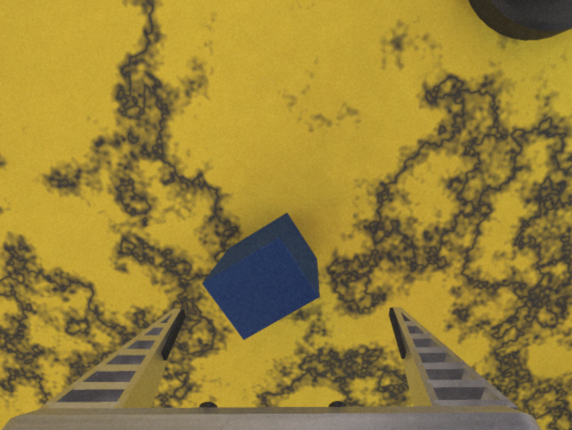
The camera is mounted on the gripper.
**Question:** What movement along the gripper's own three axes takes its tips to the spot at (x=489, y=351)?
**Answer:** right 5.6 inches; down 3.9 inches; forward 2.3 inches

**Question:** Along the tool's pointing axis, how far past the tip is the block near (x=264, y=277)?
**Answer:** 1.0 inches

**Question:** Where's the block near (x=264, y=277) relative to the claw, left or right?
**Answer:** left

**Question:** how much do i slide the jaws over and up or down so they're lined up on the spot at (x=205, y=17)
**Answer:** left 2.0 inches; up 4.5 inches

**Question:** From the camera's perspective on the wrist, up or down to point at the spot at (x=282, y=87)?
**Answer:** up

**Question:** how far do the fingers have to go forward to get to the spot at (x=205, y=17)
**Answer:** 4.7 inches

